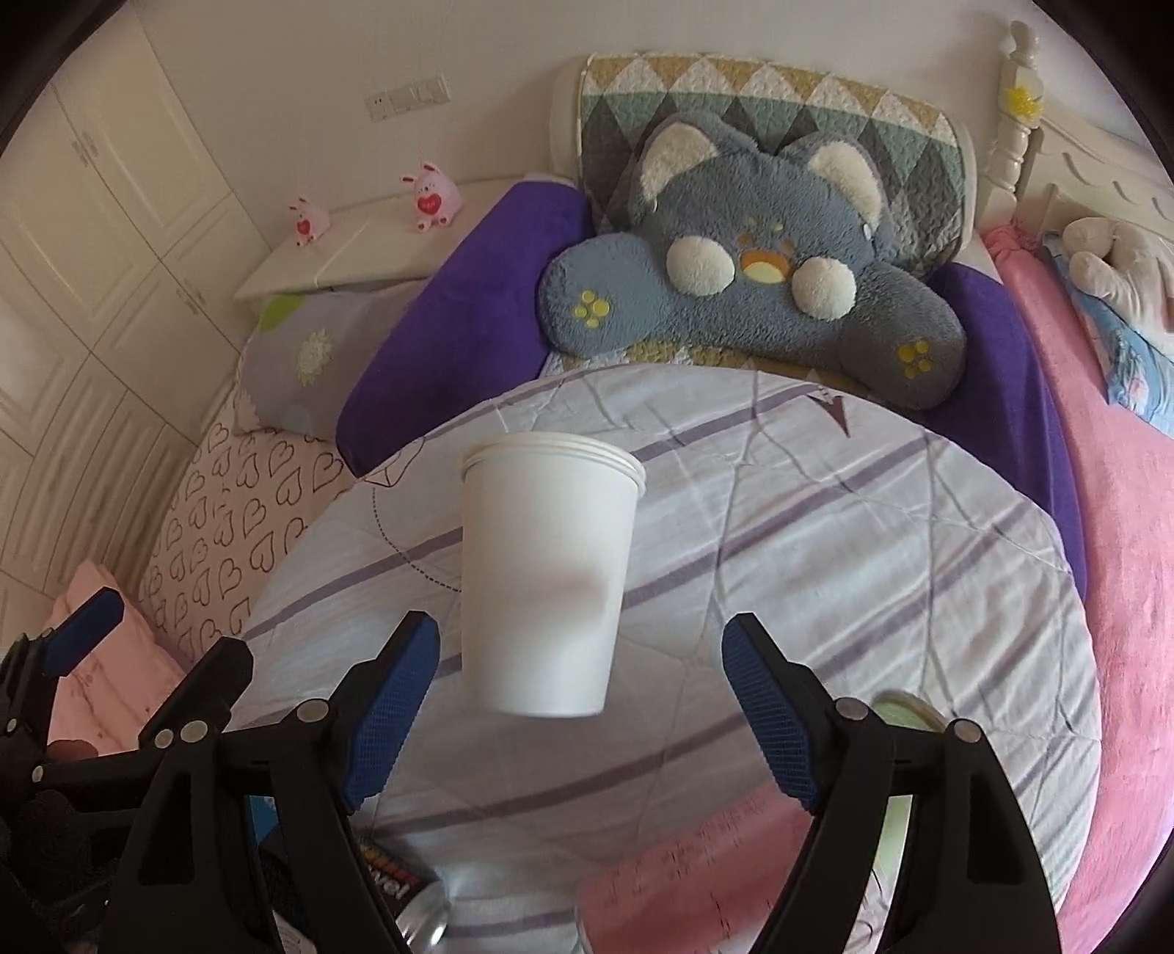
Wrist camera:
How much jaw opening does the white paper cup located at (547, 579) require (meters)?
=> ~0.058m
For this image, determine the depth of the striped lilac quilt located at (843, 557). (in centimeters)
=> ~17.7cm
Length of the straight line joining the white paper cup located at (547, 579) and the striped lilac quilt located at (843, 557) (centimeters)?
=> ~13.3cm
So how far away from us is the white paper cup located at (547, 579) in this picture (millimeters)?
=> ~142mm
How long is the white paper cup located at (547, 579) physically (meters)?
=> ~0.093m
